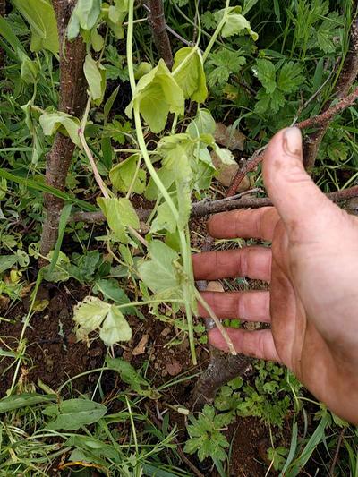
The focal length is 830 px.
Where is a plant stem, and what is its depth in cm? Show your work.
Position in the image: (217, 323)
Edges: (195, 288), (236, 354)
Apparent size = √((236 − 195)² + (354 − 288)²) = 78 px
Real size ≈ 5.4 cm
Distance = focal length × real size / apparent size = 830 × 5.4 / 78 = 57.5 cm
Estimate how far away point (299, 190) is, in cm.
56.6
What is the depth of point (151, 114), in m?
0.577
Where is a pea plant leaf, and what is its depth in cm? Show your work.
Position in the image: (157, 97)
Edges: (150, 129), (165, 63)
Apparent size = √((165 − 150)² + (129 − 63)²) = 68 px
Real size ≈ 4.4 cm
Distance = focal length × real size / apparent size = 830 × 4.4 / 68 = 53.7 cm
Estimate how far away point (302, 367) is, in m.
0.677
